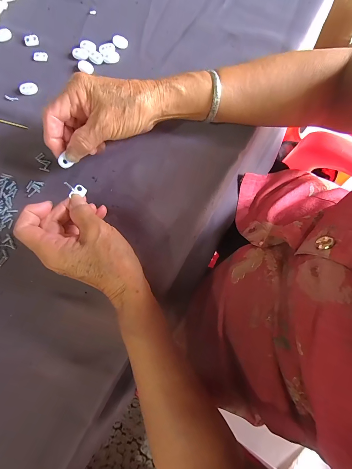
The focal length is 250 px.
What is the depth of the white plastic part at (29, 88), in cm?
33.2
